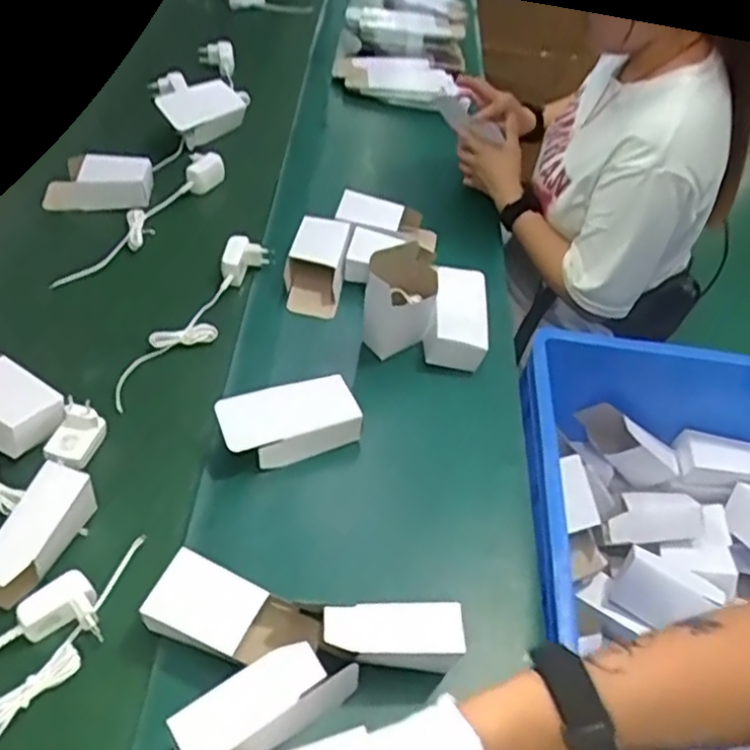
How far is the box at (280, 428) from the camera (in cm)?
75.0
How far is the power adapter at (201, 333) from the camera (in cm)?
85.4
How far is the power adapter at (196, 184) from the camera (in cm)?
97.1
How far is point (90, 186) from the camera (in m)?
0.973
